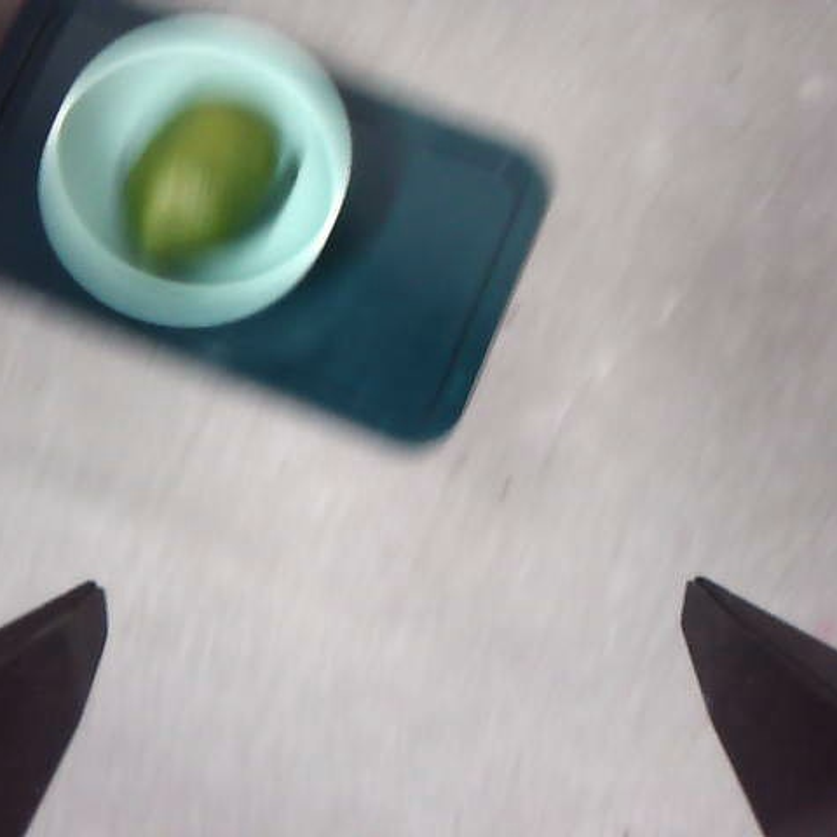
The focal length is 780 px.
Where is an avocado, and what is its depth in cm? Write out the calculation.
Position in the image: (197, 183)
Edge pixels: (132, 252), (266, 119)
Span in pixels = sqrt((266 - 132)^2 + (252 - 119)^2) = 189 px
Real span ≈ 8.1 cm
Depth = focal length * real span / span in pixels = 780 * 8.1 / 189 = 33.4 cm
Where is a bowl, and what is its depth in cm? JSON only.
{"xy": [86, 236], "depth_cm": 32.8}
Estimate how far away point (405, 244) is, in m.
0.38
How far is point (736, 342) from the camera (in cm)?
37.8
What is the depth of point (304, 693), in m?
0.35
